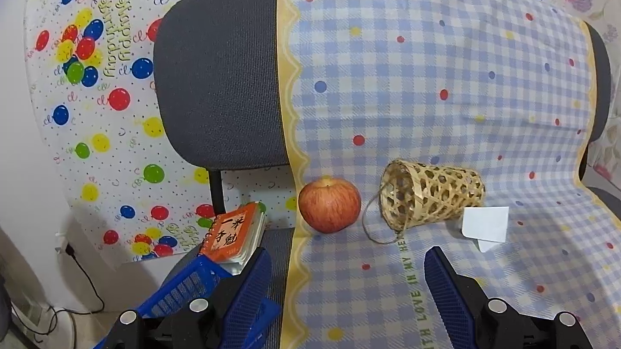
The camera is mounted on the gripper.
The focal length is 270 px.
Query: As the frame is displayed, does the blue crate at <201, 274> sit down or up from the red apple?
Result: down
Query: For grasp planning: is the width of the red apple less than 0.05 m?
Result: nope
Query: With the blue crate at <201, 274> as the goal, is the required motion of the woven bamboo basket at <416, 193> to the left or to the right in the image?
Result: left
